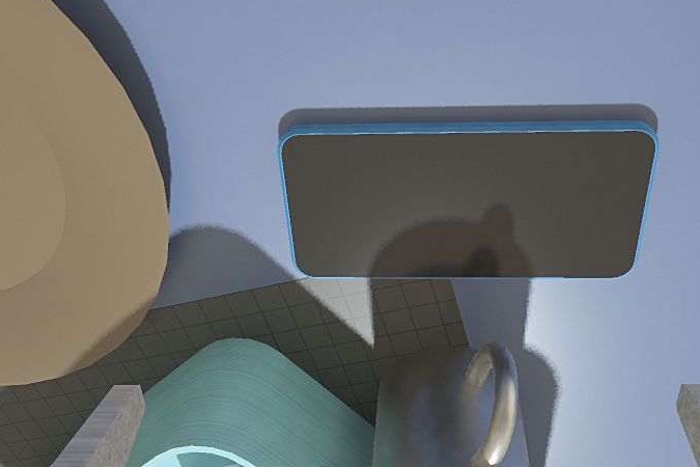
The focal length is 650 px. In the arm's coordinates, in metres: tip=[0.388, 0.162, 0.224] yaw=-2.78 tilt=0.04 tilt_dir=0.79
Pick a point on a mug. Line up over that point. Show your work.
Mug: pixel (450, 410)
Spot straight below the gripper: (418, 103)
Error right in the image ~ 0.015 m
Error up in the image ~ -0.132 m
Image right, in the arm's axes = (cos(yaw), sin(yaw)) = (cos(-2.78), sin(-2.78)) = (-0.935, -0.354)
Image up, in the arm's axes = (-sin(yaw), cos(yaw)) = (0.354, -0.935)
Move = error right * image right + error up * image up = 0.015 * (-0.935, -0.354) + (-0.132) * (0.354, -0.935) = (-0.061, 0.118) m
Target = tip + move = (0.388, 0.162) + (-0.061, 0.118) = (0.327, 0.280) m
Distance to move = sqrt((-0.061)**2 + 0.118**2) = 0.133 m
Lined up already (within 0.02 m)? 0.133 >= 0.02, so no
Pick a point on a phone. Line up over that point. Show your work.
Phone: pixel (468, 198)
Spot straight below the gripper: (418, 103)
Error right in the image ~ 0.022 m
Error up in the image ~ -0.040 m
Image right, in the arm's axes = (cos(yaw), sin(yaw)) = (cos(-2.78), sin(-2.78)) = (-0.935, -0.354)
Image up, in the arm's axes = (-sin(yaw), cos(yaw)) = (0.354, -0.935)
Move = error right * image right + error up * image up = 0.022 * (-0.935, -0.354) + (-0.040) * (0.354, -0.935) = (-0.035, 0.030) m
Target = tip + move = (0.388, 0.162) + (-0.035, 0.030) = (0.353, 0.192) m
Distance to move = sqrt((-0.035)**2 + 0.030**2) = 0.046 m
Lined up already (within 0.02 m)? 0.046 >= 0.02, so no
